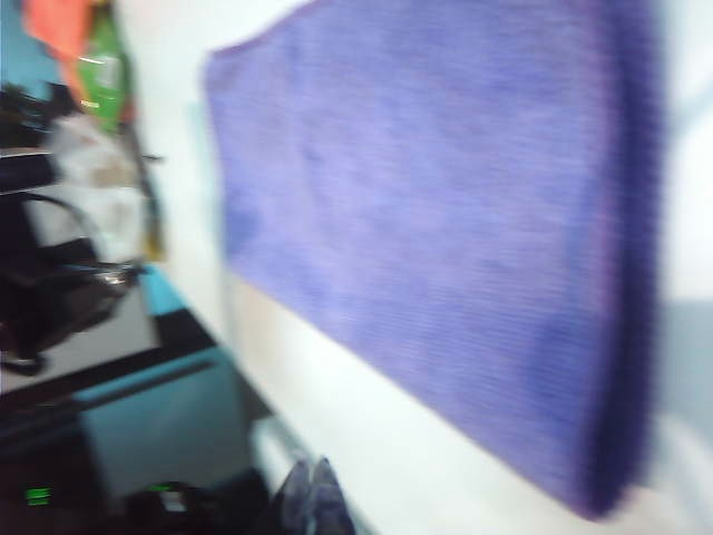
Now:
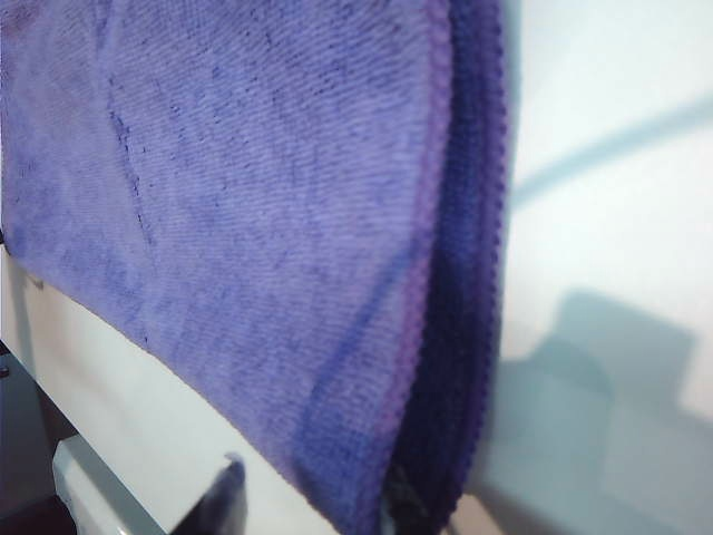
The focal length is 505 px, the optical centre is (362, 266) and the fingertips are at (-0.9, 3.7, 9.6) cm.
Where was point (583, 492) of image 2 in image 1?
out of view
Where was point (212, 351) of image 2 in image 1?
[397, 339]
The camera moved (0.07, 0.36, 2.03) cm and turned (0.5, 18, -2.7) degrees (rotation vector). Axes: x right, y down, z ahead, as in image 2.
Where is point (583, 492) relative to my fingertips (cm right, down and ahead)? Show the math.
In image 1: out of view, so can't triangulate
Depth by eye ≈ 9.9 cm
Right of the camera = (x - centre x) * depth / focal length = (583 - 362) * 9.9 / 505 = 4.3 cm
Down from the camera = (y - centre y) * depth / focal length = (492 - 266) * 9.9 / 505 = 4.4 cm
Offset = (right, down, depth) - fingertips = (4.3, 4.4, 9.9) - (-0.9, 3.7, 9.6) = (5.2, 0.7, 0.3) cm
Is that point where the fingertips would close? no
